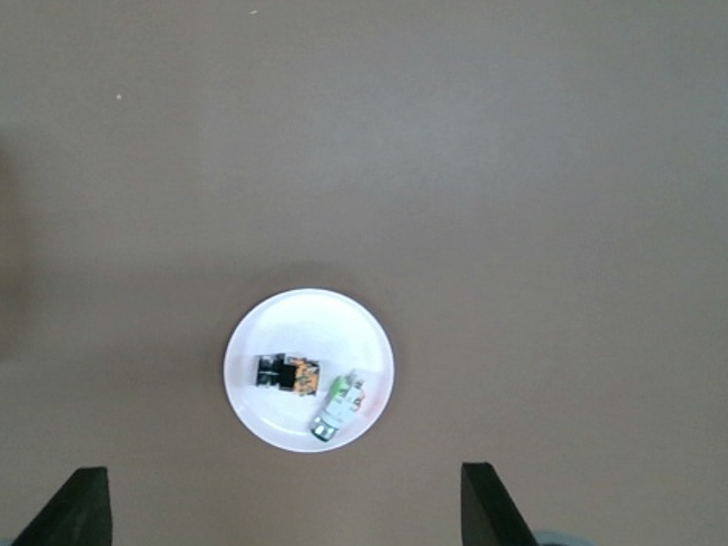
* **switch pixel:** [287, 375]
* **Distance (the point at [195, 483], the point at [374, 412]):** 222 mm
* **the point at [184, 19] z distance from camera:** 604 mm
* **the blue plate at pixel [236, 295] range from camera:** Can't see any blue plate
